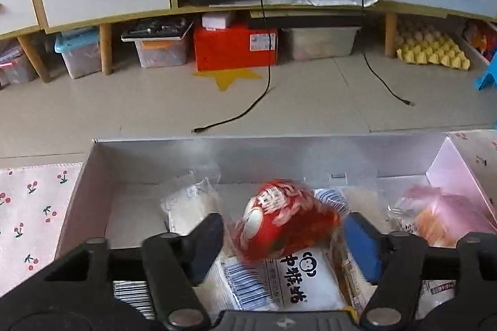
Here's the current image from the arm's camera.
Question: hey, quick one: if someone slid the red packet over to the box @ (233, 48), would it be getting closer to the camera or farther from it?
Answer: farther

Question: which way does the box @ (233, 48) move in the image to get to the red packet, up or down?
Answer: down

